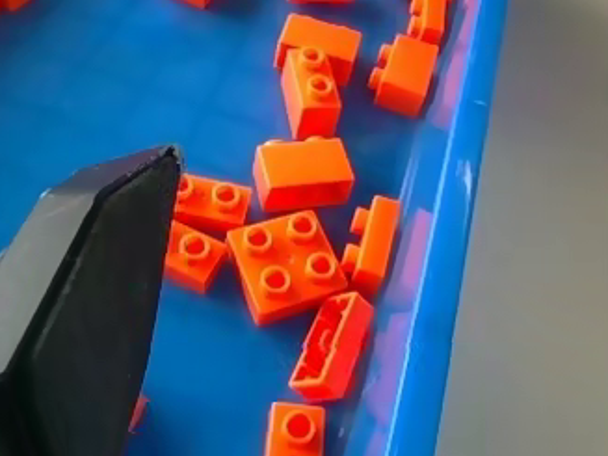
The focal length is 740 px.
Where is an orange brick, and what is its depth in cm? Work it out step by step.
Location: (302, 172)
Edges: (255, 178), (352, 169)
Apparent span = sqrt((352 - 255)**2 + (178 - 169)**2) = 97 px
Physical span ~ 3.2 cm
Depth = focal length * physical span / apparent span = 740 * 3.2 / 97 = 24.4 cm
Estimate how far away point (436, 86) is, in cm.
29.2
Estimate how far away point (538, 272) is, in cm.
25.5
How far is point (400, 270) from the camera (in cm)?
22.2
